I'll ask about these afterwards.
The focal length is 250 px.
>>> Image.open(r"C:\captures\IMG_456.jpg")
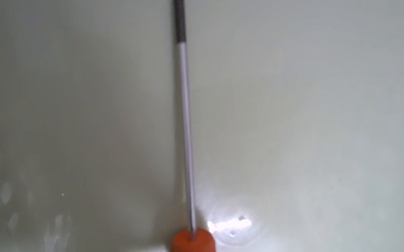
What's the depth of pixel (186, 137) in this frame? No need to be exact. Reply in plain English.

It's 0.09 metres away.

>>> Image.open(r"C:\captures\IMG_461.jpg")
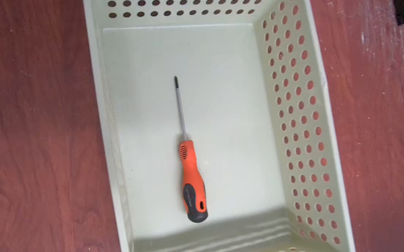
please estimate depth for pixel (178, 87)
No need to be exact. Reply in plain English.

I'd say 0.30 metres.

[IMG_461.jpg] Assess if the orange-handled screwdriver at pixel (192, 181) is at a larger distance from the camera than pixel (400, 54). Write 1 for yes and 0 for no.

0

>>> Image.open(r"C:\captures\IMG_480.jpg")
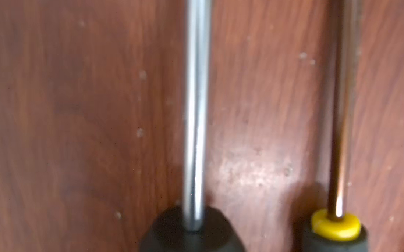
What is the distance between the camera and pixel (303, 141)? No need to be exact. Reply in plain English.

0.08 metres.

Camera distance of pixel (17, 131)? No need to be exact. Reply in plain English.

It's roughly 0.06 metres from the lens.

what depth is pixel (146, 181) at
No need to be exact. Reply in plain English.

0.07 metres from the camera.

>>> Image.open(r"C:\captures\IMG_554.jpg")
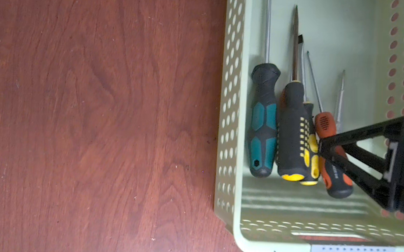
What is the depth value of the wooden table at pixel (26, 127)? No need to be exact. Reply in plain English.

Approximately 0.23 metres.

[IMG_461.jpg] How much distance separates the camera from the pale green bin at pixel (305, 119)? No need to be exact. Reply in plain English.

I'd say 0.28 metres.

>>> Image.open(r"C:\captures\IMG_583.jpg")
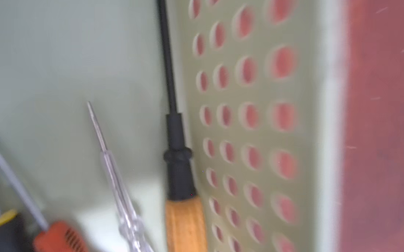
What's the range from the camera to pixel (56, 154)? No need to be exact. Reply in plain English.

I'd estimate 0.12 metres.

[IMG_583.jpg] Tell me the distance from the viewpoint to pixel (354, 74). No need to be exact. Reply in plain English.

That's 0.19 metres.

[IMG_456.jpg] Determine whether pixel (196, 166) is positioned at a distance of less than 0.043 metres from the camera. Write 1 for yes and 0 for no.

0

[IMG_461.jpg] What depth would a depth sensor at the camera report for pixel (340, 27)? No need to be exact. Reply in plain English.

The camera is 0.39 metres from pixel (340, 27).

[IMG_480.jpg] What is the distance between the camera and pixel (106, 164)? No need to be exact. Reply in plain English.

That's 0.07 metres.

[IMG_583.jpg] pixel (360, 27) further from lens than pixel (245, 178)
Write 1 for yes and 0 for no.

1

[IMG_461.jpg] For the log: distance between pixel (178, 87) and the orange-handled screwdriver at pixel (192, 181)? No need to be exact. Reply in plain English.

Estimated: 0.11 metres.

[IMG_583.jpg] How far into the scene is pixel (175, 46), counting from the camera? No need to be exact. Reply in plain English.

0.14 metres from the camera.

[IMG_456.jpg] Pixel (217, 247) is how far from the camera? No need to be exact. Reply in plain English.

Roughly 0.10 metres.

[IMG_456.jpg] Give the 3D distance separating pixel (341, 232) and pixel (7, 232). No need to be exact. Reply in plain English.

Straight line: 0.14 metres.

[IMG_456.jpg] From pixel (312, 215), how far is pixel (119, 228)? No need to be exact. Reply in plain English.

Best guess: 0.08 metres.

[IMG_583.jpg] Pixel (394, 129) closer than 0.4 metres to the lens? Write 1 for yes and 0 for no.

1

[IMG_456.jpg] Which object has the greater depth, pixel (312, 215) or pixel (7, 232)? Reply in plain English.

Pixel (312, 215) is further away.

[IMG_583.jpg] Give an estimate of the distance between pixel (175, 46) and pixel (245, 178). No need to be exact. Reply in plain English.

Around 0.08 metres, point to point.

